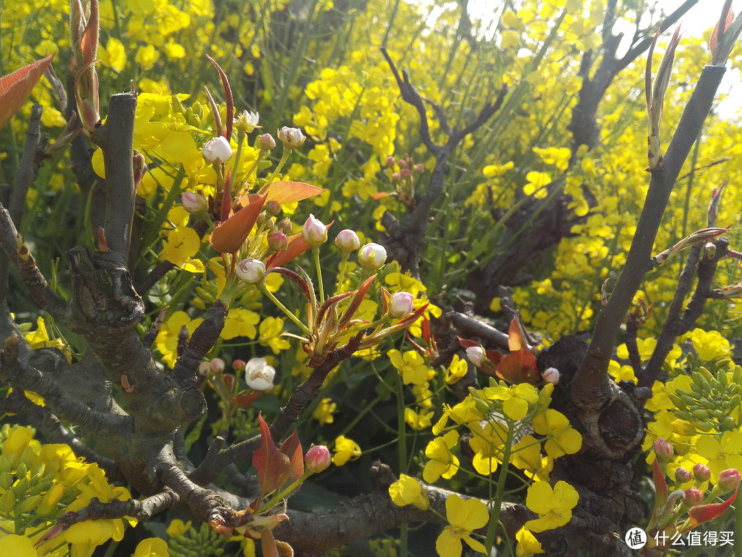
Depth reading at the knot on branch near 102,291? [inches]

11.6 inches

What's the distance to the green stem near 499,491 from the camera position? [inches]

13.6 inches

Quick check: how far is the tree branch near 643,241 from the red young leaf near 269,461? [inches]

9.2 inches

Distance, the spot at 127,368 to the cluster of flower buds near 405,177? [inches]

15.8 inches

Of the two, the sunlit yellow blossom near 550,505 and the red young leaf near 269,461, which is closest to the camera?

the red young leaf

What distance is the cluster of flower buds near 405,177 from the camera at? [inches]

26.5 inches

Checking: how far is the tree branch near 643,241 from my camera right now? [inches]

14.8 inches

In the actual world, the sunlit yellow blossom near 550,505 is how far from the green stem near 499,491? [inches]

1.2 inches

